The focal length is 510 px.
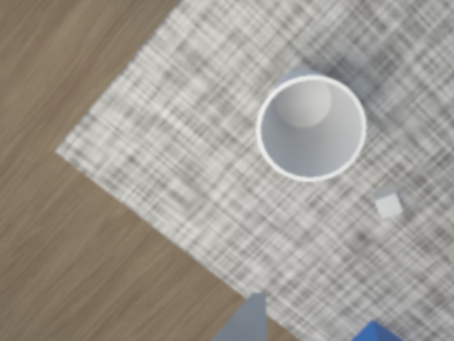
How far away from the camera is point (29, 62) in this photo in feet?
4.410

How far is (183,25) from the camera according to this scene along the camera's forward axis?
0.462m

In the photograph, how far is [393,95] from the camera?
46.8 centimetres

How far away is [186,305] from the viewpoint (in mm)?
1572

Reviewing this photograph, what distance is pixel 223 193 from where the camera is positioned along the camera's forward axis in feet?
1.699

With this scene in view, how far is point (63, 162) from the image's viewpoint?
143.5 cm
